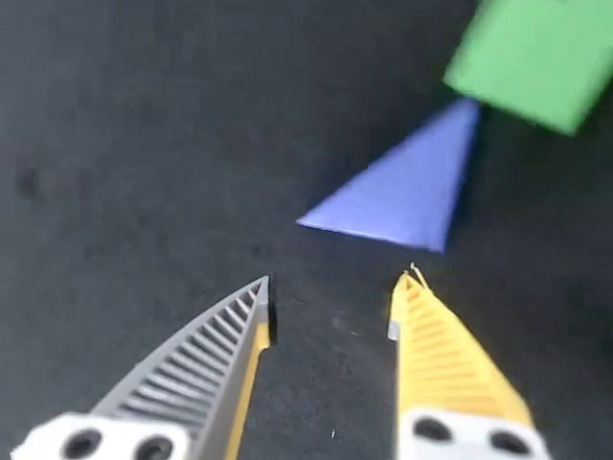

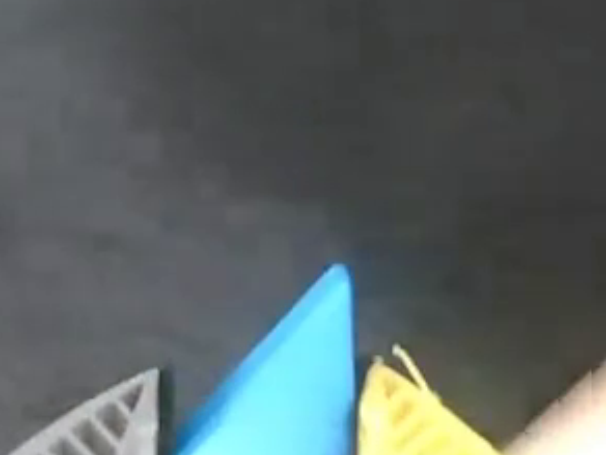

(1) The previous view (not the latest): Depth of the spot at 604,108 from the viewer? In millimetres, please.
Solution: 123 millimeters
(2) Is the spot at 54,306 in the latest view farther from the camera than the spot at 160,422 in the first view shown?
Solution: yes
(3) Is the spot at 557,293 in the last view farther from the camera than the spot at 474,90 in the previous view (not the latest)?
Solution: yes
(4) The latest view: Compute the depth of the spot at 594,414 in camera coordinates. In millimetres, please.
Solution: 162 millimeters
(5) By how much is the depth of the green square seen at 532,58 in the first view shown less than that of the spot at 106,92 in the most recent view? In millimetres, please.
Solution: 23 millimeters
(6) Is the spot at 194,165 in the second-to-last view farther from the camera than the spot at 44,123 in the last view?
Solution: yes
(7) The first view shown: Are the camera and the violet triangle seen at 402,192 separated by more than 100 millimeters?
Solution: yes
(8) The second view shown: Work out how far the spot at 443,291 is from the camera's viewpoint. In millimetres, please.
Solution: 155 millimeters
